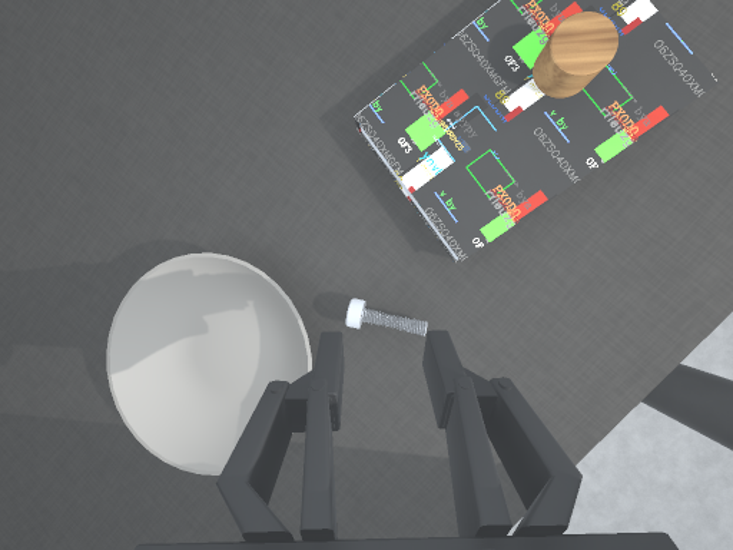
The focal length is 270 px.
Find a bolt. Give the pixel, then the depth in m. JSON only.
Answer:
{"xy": [368, 315], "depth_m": 0.212}

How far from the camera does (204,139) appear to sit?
0.243 metres

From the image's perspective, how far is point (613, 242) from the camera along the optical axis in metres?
0.204

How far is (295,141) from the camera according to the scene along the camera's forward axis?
23.3cm

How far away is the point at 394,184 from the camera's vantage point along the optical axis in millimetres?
223

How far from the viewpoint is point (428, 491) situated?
222 millimetres

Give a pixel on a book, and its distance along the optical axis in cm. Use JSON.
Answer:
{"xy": [514, 132], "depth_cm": 19.0}

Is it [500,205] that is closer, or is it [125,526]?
[500,205]

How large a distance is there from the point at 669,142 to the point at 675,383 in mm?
430

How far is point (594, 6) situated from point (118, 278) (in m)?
0.437

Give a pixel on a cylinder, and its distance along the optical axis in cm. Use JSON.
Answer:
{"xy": [574, 53], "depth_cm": 16.4}

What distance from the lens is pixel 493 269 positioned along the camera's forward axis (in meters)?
0.215

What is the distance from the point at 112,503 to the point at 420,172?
411 millimetres

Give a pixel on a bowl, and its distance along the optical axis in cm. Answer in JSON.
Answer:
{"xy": [201, 355], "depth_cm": 24.1}

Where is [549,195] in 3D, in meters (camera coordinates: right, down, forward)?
(0.127, -0.055, 0.188)

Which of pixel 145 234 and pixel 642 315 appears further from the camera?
pixel 145 234

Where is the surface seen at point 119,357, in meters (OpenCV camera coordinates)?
(-0.200, 0.067, 0.218)

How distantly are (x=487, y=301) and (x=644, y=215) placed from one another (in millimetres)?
130

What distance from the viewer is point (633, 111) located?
0.595 feet

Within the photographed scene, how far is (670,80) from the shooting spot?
17.8 centimetres
